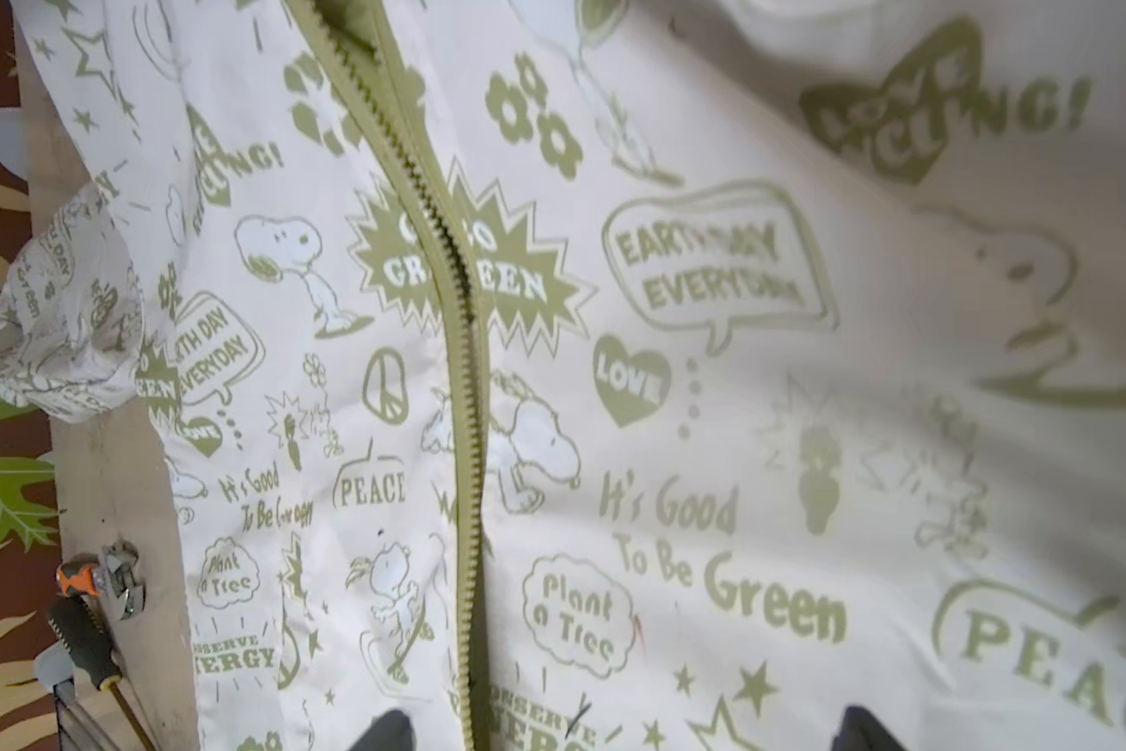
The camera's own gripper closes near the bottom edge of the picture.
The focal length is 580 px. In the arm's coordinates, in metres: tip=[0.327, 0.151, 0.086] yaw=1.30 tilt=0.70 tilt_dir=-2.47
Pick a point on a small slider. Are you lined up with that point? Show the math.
Small slider: pixel (463, 256)
Where the gripper would land, going straight down: (773, 602)
Error right in the picture ~ -0.112 m
Error up in the picture ~ 0.093 m
Picture right, in the arm's axes = (cos(yaw), sin(yaw)) = (cos(1.30), sin(1.30)) = (0.267, 0.964)
Picture up, in the arm's axes = (-sin(yaw), cos(yaw)) = (-0.964, 0.267)
Move = error right * picture right + error up * picture up = -0.112 * (0.267, 0.964) + 0.093 * (-0.964, 0.267) = (-0.120, -0.083) m
Goal = tip + move = (0.327, 0.151) + (-0.120, -0.083) = (0.207, 0.068) m
Distance to move = sqrt((-0.120)**2 + (-0.083)**2) = 0.146 m
Lined up (within 0.02 m)? 0.146 >= 0.02, so no
